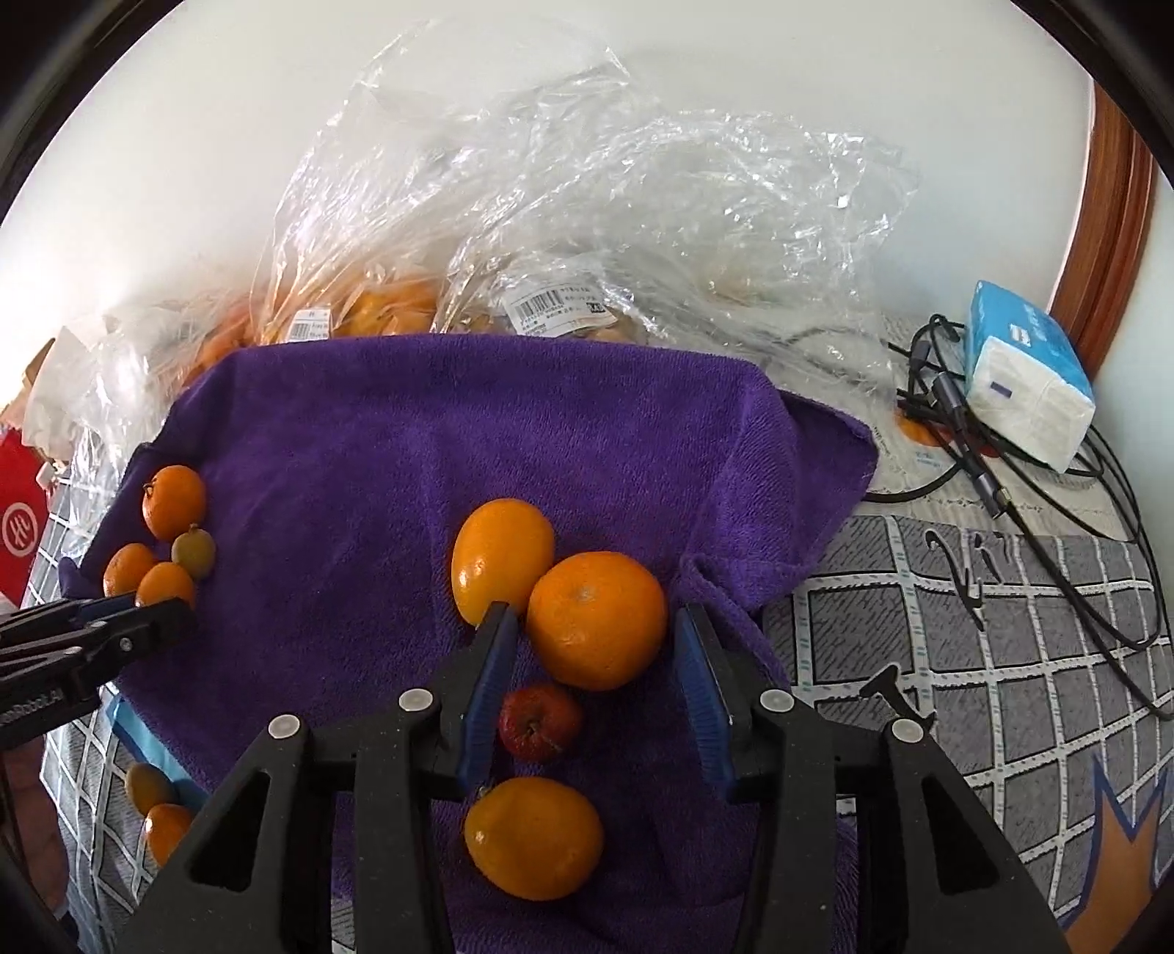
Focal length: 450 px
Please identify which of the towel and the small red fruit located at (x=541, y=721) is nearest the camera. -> I'd say the small red fruit.
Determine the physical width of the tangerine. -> It measures about 3.9 cm.
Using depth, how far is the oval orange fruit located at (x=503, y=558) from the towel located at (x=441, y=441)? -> Roughly 8.9 cm.
